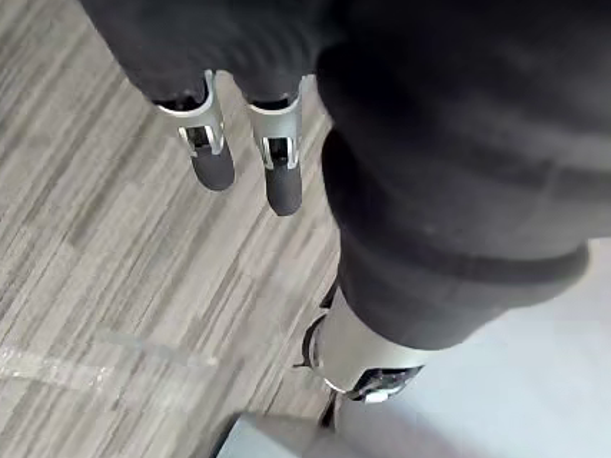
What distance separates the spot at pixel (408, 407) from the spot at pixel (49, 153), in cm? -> 123.6 centimeters
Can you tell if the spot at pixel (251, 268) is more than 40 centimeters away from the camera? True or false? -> true
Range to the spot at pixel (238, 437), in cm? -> 103.3 centimeters
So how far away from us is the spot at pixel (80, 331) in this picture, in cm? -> 79.3 centimeters
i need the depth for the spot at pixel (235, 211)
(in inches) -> 39.1 inches
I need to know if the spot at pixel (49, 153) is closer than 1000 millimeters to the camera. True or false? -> true
